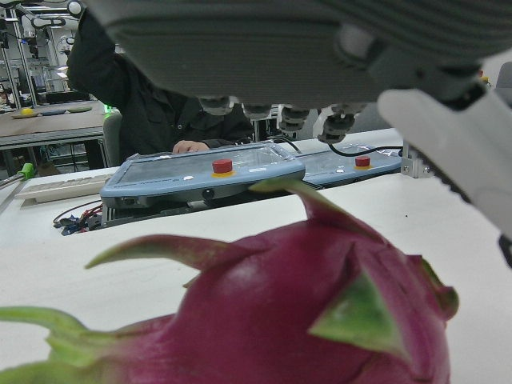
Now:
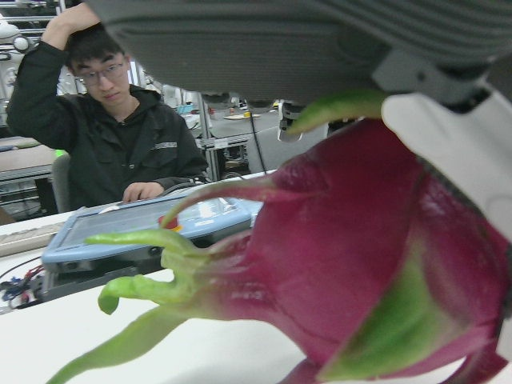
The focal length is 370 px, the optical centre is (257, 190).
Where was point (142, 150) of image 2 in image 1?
[190, 112]
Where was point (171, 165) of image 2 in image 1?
[218, 128]
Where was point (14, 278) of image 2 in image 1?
[72, 217]
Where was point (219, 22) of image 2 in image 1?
on the gripper
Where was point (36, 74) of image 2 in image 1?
[94, 28]
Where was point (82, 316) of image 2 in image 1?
hidden
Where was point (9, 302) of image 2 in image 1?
[68, 236]
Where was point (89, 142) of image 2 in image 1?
[140, 101]
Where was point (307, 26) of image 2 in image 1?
on the gripper
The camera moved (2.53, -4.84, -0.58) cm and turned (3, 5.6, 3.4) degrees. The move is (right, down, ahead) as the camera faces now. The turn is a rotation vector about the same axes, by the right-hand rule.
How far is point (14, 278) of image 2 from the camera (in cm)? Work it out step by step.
In image 1: (72, 217)
Lens distortion: small
Without the rotation = (72, 217) rotated by (-3, -5.6, -3.4) degrees = (26, 251)
Disparity in y = 251 - 278 = -27 px
Pixels from centre = 251 - 190 = 61 px
Depth = (focal length * move down - pixels from centre * move ahead) / disparity = (370 * (-4.84) - 61 * (-0.58)) / (-27) = (-1790.8 - (-35.38)) / (-27) = -1755.42 / (-27) = 65.0 cm
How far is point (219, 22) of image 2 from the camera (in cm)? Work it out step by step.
In image 1: it moves with the camera, so can't triangulate
Depth: about 7.3 cm
